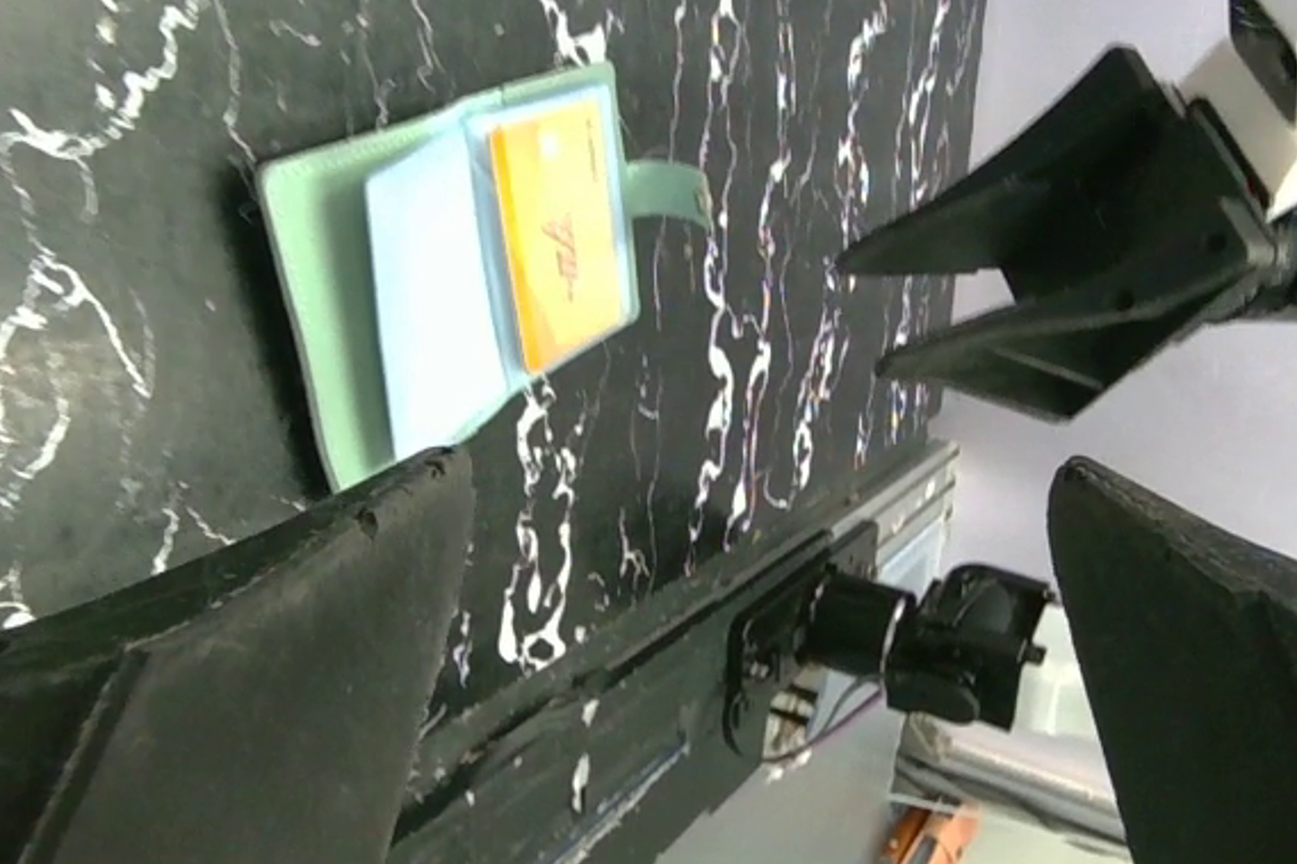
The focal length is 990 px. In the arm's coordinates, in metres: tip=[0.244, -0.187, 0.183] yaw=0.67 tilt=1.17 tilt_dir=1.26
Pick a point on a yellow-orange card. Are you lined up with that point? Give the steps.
Yellow-orange card: pixel (550, 144)
Spot straight below the gripper: (90, 317)
Offset right in the picture ~ 0.147 m
Offset up in the picture ~ 0.023 m
Picture right, in the arm's axes = (cos(yaw), sin(yaw)) = (cos(0.67), sin(0.67)) = (0.784, 0.621)
Picture up, in the arm's axes = (-sin(yaw), cos(yaw)) = (-0.621, 0.784)
Move = offset right * picture right + offset up * picture up = 0.147 * (0.784, 0.621) + 0.023 * (-0.621, 0.784) = (0.101, 0.109) m
Target = tip + move = (0.244, -0.187) + (0.101, 0.109) = (0.345, -0.078) m
Distance to move = sqrt(0.101**2 + 0.109**2) = 0.149 m
Lined up (within 0.02 m)? 0.149 >= 0.02, so no
